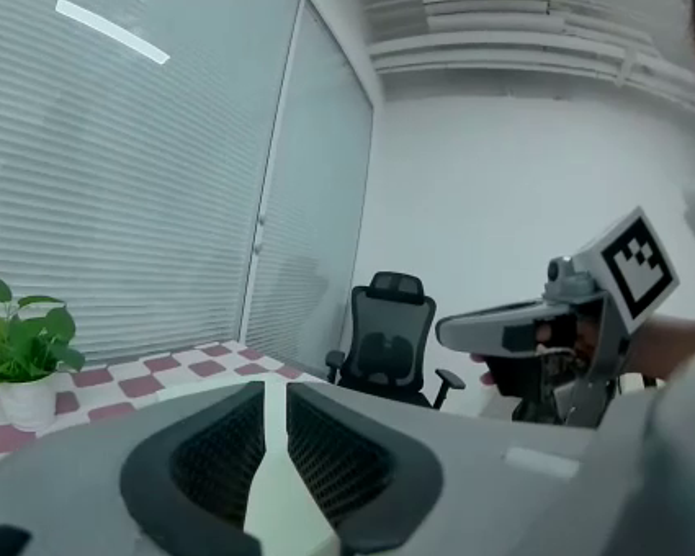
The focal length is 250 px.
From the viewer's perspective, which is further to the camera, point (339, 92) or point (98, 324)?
point (339, 92)

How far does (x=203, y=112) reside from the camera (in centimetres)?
53.4

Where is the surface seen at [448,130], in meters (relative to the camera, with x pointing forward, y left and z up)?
(1.832, -0.873, 1.164)

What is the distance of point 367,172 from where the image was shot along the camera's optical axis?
6.107 ft

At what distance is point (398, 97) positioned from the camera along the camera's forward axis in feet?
6.369

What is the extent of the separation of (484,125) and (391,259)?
1.359 m

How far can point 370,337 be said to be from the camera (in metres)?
1.554

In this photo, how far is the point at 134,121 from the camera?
1.200 feet

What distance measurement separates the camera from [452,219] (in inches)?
70.65

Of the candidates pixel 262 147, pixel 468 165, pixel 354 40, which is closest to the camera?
pixel 262 147

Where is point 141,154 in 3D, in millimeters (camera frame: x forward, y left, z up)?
(405, 468, 297)

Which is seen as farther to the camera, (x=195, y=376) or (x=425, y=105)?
(x=425, y=105)

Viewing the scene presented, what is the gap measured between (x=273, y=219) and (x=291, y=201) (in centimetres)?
14.5

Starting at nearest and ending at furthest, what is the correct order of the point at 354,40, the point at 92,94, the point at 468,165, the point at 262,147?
the point at 92,94, the point at 262,147, the point at 354,40, the point at 468,165

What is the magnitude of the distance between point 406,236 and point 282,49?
1412mm

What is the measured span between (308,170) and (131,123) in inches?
31.63

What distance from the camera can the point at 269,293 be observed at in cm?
96.4

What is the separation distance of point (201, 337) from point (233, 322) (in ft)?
0.456

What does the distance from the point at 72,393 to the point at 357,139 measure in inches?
74.36

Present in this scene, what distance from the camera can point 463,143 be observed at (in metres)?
1.805

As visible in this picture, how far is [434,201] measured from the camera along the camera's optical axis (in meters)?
1.819

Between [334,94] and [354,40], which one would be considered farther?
[354,40]

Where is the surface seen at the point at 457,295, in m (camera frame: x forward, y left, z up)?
(1.773, -0.781, -0.124)
